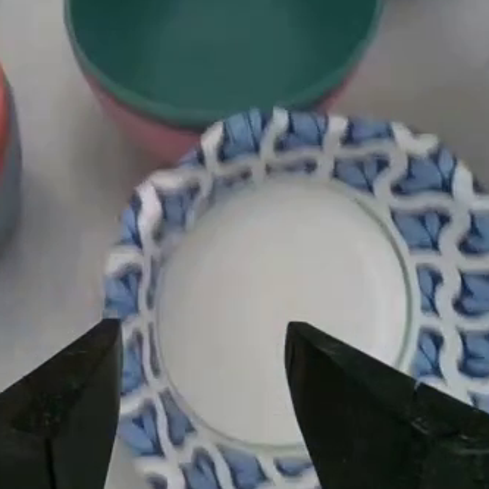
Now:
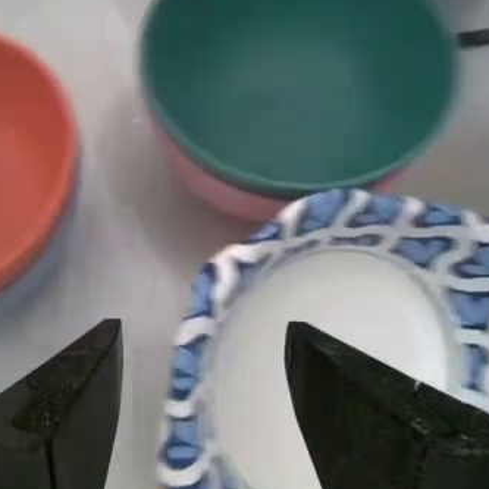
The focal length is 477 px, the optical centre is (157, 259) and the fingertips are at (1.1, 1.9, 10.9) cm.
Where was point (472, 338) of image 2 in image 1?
[421, 258]
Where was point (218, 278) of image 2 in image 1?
[141, 207]
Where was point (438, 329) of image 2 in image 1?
[390, 255]
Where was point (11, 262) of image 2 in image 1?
out of view
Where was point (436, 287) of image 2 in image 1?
[382, 211]
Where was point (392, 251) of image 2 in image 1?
[331, 178]
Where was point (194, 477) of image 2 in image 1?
[136, 407]
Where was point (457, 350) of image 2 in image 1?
[410, 274]
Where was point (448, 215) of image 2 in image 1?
[375, 127]
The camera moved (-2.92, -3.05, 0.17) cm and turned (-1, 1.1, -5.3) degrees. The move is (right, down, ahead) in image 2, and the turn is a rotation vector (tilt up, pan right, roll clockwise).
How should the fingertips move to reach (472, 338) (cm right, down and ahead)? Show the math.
In image 1: (421, 258)
Lens distortion: small
With the camera's turn undone = (421, 258) rotated by (1, -1.1, 5.3) degrees = (408, 273)
Shift in y = 273 - 338 = -65 px
Pixels from centre = 273 - 259 = 14 px
Depth = (focal length * move down - pixels from centre * move ahead) / shift = (477 * (-3.05) - 14 * 0.17) / (-65) = (-1454.85 - 2.38) / (-65) = -1457.23 / (-65) = 22.4 cm
Right of the camera ≈ 15.0 cm
Down from the camera ≈ 3.7 cm
Offset = (right, down, depth) - fingertips = (15.0, 3.7, 22.4) - (1.1, 1.9, 10.9) = (13.9, 1.8, 11.5) cm
Would the fingertips close on that exact spot? no
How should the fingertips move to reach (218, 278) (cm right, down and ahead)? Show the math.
In image 1: (141, 207)
Lens distortion: small
With the camera's turn undone = (141, 207) rotated by (1, -1.1, 5.3) degrees = (137, 197)
Shift in x = 137 - 218 = -81 px
Pixels from centre = 137 - 157 = -20 px
Depth = (focal length * move right - pixels from centre * move ahead) / shift = (477 * (-2.92) - (-20) * 0.17) / (-81) = (-1392.84 - (-3.4)) / (-81) = -1389.44 / (-81) = 17.2 cm
Right of the camera = (x - centre x) * depth / focal length = (218 - 157) * 17.2 / 477 = 2.2 cm
Down from the camera = (y - centre y) * depth / focal length = (278 - 259) * 17.2 / 477 = 0.7 cm
Offset = (right, down, depth) - fingertips = (2.2, 0.7, 17.2) - (1.1, 1.9, 10.9) = (1.1, -1.2, 6.3) cm
Would the fingertips close on that exact spot? no
